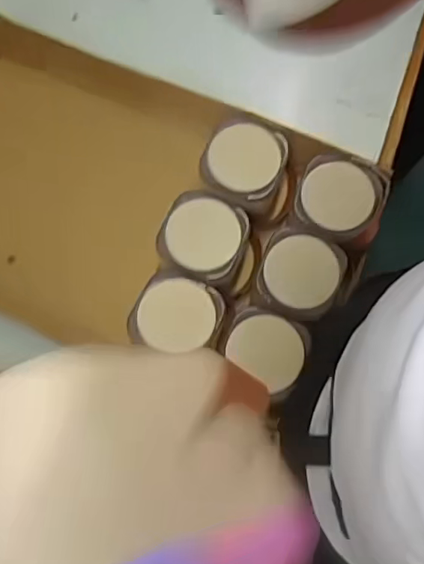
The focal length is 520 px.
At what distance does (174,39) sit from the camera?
705 mm

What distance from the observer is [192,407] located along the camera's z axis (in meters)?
0.14

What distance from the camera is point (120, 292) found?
0.61m

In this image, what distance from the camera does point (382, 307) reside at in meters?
0.39

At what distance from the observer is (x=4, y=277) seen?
0.61m

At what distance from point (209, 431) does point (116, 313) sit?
0.48 meters

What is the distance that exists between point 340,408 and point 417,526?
0.11m

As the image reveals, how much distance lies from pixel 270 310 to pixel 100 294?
20.5cm

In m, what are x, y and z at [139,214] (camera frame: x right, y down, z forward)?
(-0.081, -0.072, 0.603)

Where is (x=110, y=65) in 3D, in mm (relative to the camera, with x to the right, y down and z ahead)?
(-113, -238, 618)

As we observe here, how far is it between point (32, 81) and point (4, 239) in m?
0.18

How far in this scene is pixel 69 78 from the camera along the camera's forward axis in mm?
611

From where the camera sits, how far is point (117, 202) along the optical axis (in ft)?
1.97

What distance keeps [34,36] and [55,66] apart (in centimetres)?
4.2

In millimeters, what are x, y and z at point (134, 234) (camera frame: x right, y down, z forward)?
(-88, -50, 607)

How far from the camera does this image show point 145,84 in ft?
2.00

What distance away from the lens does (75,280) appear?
2.000 feet
